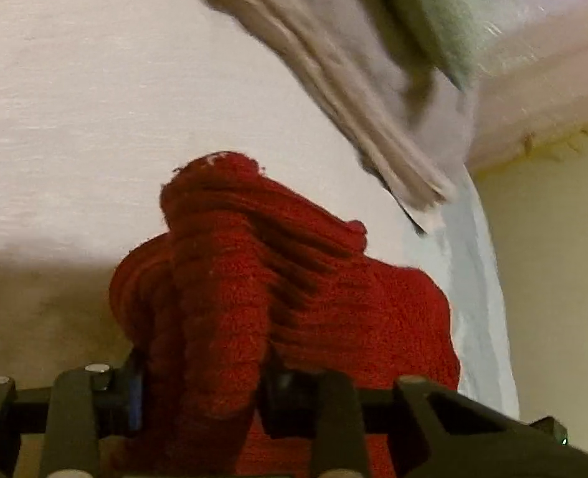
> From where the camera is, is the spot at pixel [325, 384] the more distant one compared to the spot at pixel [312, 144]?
no
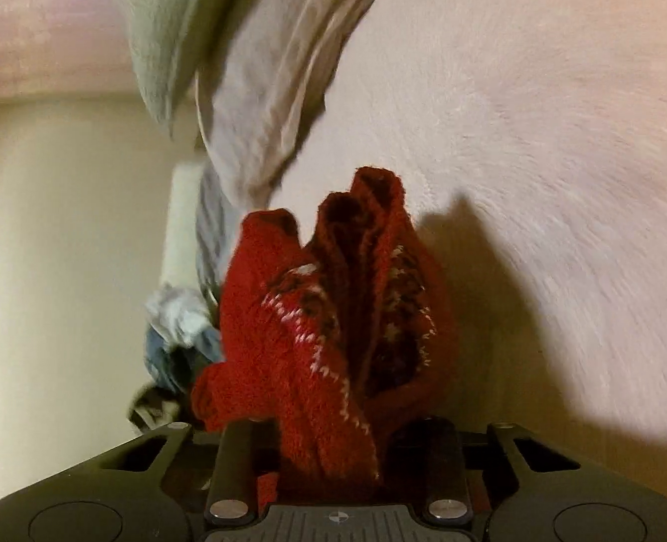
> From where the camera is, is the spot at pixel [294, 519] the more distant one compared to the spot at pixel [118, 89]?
no
